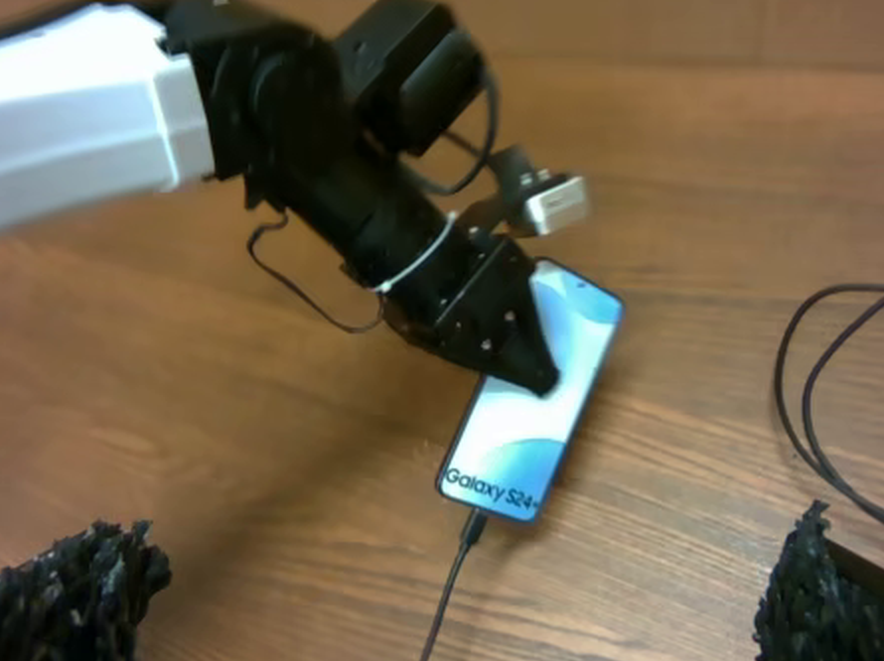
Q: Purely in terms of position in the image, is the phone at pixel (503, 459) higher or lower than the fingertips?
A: Higher
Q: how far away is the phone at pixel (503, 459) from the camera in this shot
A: Roughly 40.9 cm
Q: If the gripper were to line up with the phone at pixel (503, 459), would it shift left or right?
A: Right
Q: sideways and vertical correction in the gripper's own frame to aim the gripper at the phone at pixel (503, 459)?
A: Right: 2.3 cm, down: 17.6 cm
